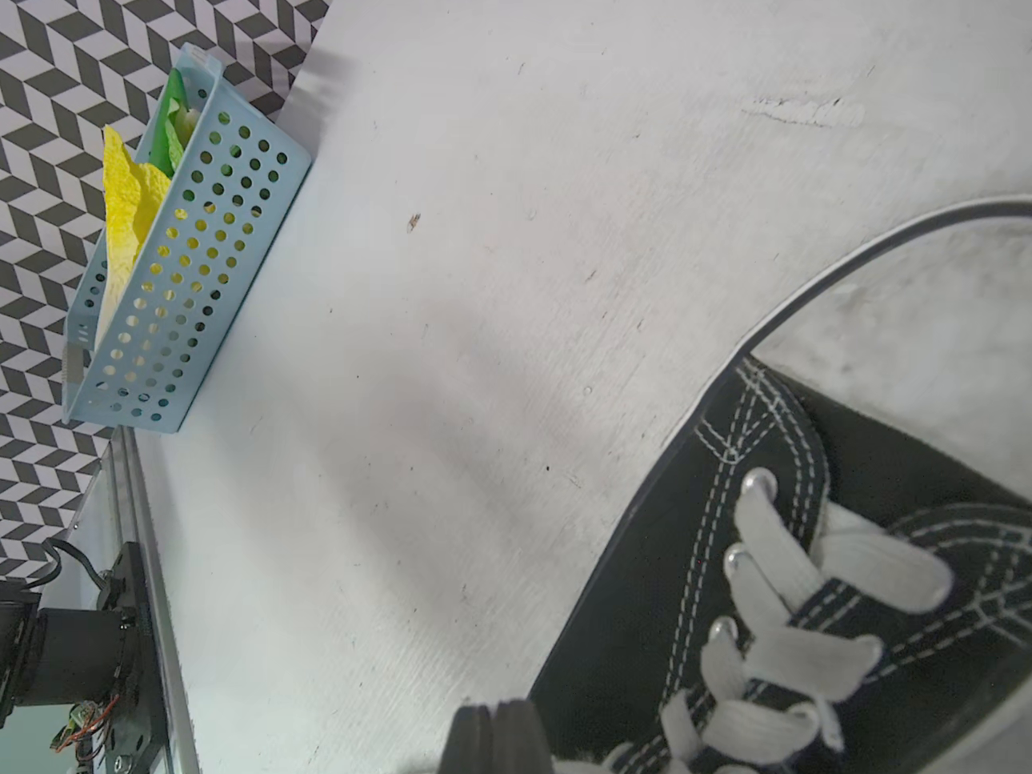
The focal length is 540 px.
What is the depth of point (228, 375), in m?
0.422
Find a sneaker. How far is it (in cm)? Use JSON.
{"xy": [1015, 362], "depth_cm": 11.8}
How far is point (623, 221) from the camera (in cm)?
20.7
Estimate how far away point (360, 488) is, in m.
0.271
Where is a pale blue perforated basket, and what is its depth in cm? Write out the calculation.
Location: (135, 371)
Endpoints: (104, 424), (247, 103)
Size in the image = √((247 - 104)² + (424 - 103)²) = 351 px
Physical size ≈ 26.0 cm
Distance = focal length × physical size / size in the image = 540 × 26.0 / 351 = 40.0 cm
